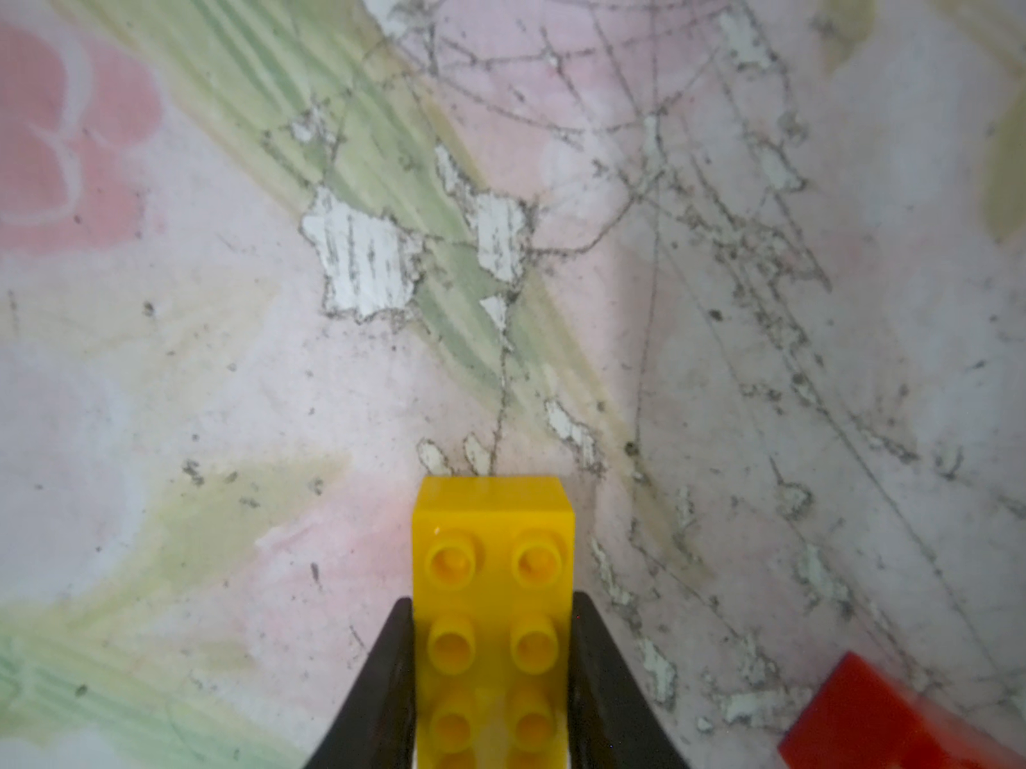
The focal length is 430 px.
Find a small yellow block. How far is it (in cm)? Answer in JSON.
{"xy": [492, 527], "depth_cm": 8.3}
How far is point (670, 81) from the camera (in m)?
0.09
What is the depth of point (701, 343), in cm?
9.8
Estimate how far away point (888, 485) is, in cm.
10.2
